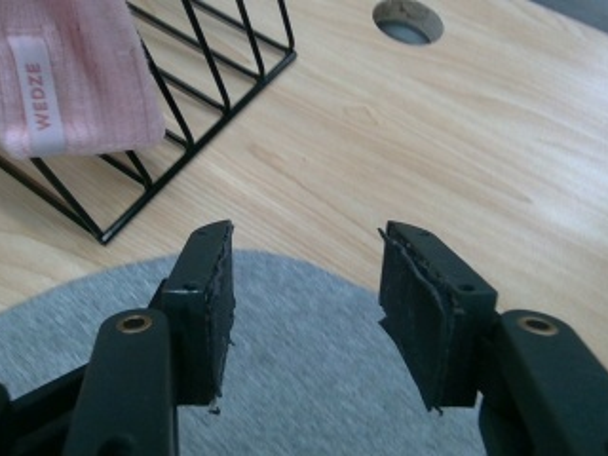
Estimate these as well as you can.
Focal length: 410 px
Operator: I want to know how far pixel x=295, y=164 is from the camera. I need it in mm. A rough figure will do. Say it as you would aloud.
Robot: two hundred sixteen millimetres
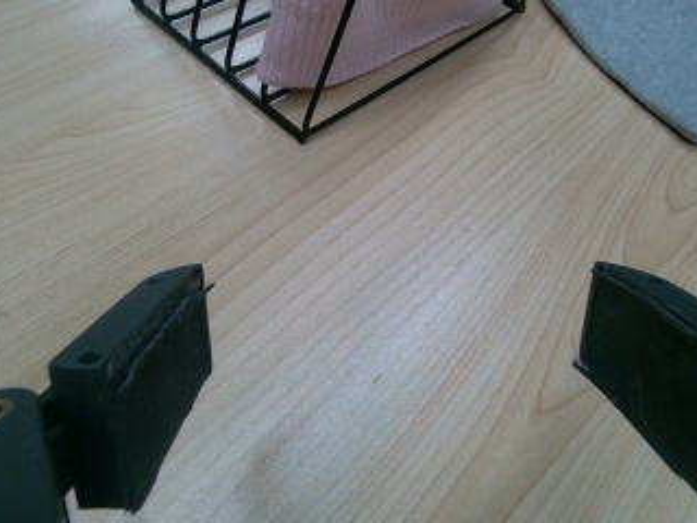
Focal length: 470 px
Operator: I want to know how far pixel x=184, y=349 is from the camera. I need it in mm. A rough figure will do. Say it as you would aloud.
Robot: eighty-six millimetres
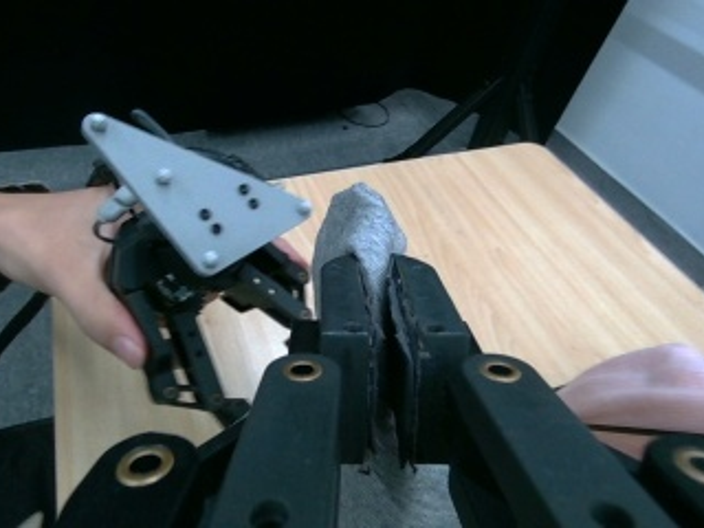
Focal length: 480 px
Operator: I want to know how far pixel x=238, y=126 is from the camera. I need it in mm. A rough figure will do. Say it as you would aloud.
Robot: one thousand four hundred ninety-five millimetres
